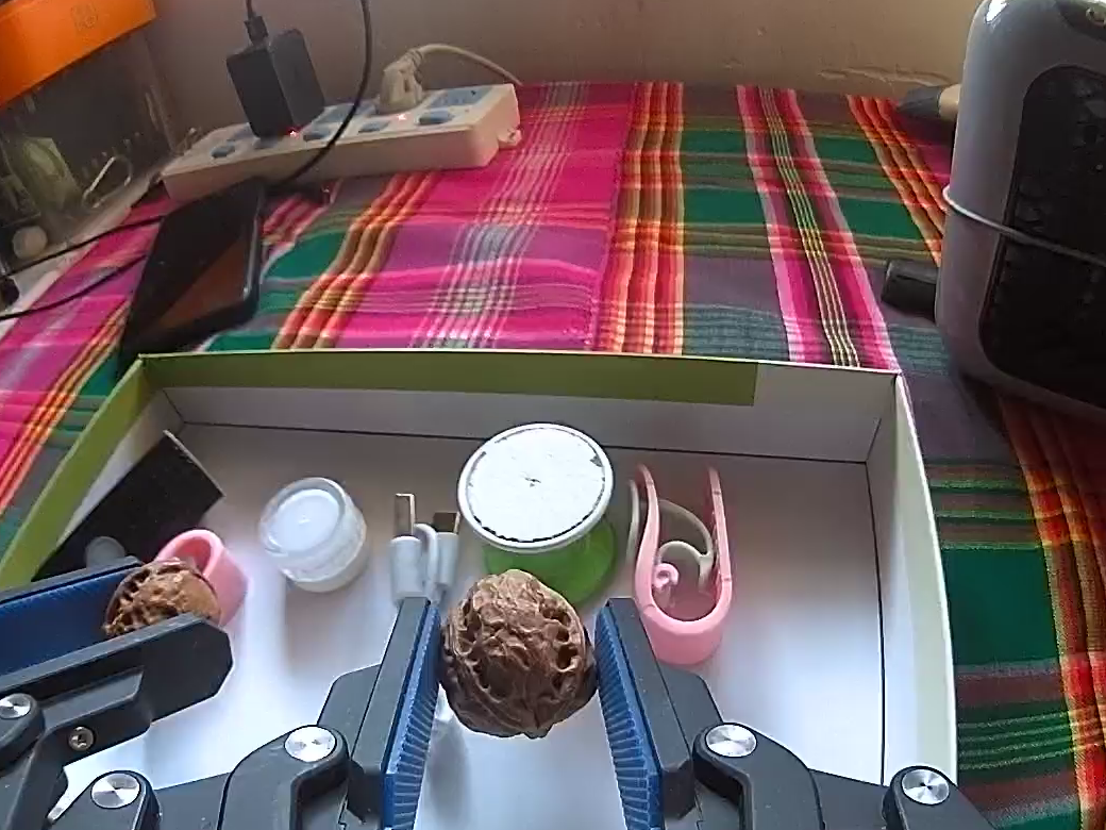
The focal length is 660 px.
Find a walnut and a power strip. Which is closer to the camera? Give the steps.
Walnut: at (518, 663), depth ≈ 10.4 cm
Power strip: at (453, 130), depth ≈ 32.1 cm
Compare the depths: 10.4 < 32.1
Answer: walnut
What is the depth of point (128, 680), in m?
0.100
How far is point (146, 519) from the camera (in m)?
0.174
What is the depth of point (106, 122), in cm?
44.0
